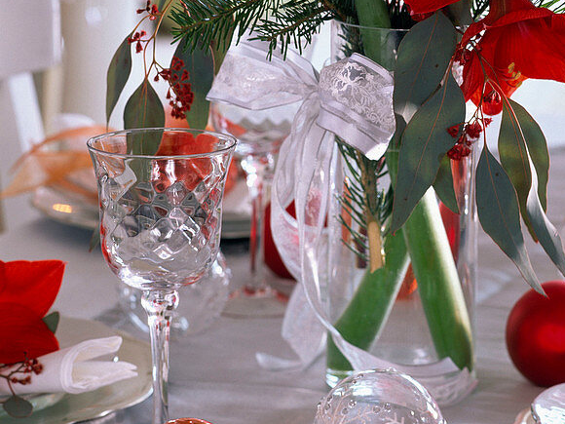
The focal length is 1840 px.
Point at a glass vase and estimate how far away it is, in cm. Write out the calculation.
Location: (398, 266)
Endpoints: (357, 28), (440, 404)
Apparent size = √((440 - 357)² + (404 - 28)²) = 385 px
Actual size ≈ 26.4 cm
Depth = focal length · actual size / apparent size = 1840 · 26.4 / 385 = 126.2 cm
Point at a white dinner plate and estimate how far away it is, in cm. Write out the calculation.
Location: (92, 214)
Endpoints: (33, 206), (249, 214)
Apparent size = √((249 - 33)² + (214 - 206)²) = 216 px
Actual size ≈ 19.4 cm
Depth = focal length · actual size / apparent size = 1840 · 19.4 / 216 = 165.3 cm
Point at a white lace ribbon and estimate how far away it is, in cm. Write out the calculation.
Location: (308, 174)
Endpoints: (295, 53), (356, 367)
Apparent size = √((356 - 295)² + (367 - 53)²) = 320 px
Actual size ≈ 21.7 cm
Depth = focal length · actual size / apparent size = 1840 · 21.7 / 320 = 124.8 cm
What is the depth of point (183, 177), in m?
1.131
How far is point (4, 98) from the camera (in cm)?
217.6
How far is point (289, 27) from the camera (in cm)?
126.6
